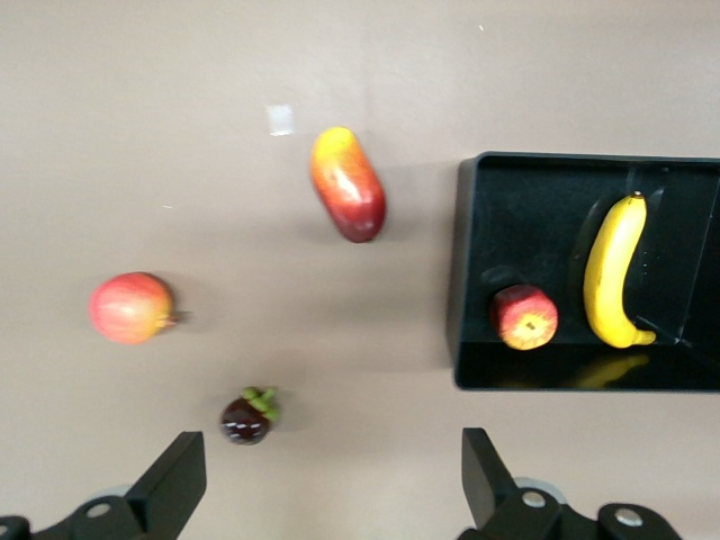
- the apple at pixel (523, 315) width across: 0.07 m
- camera-to-banana at pixel (611, 253) distance: 0.48 m
- 3D distance between the box at pixel (531, 210) and the red fruit at pixel (131, 306): 0.46 m
- the oblong fruit at pixel (349, 186) width, estimated: 0.06 m
- physical length of the oblong fruit at pixel (349, 186): 0.12 m
- distance from the oblong fruit at pixel (349, 186) to the banana at pixel (611, 253): 0.30 m
